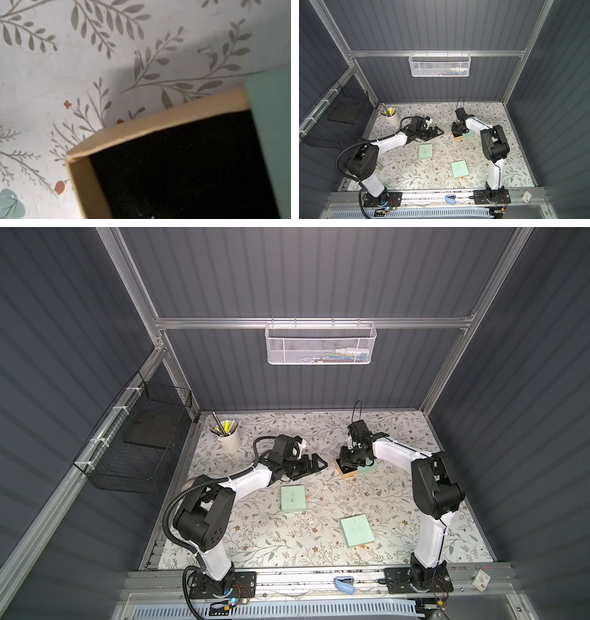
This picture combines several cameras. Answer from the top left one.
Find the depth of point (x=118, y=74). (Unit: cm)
That's 12.3 centimetres.
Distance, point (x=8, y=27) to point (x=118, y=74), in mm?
roughly 66 millimetres
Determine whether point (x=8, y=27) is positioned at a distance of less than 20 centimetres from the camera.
Yes.
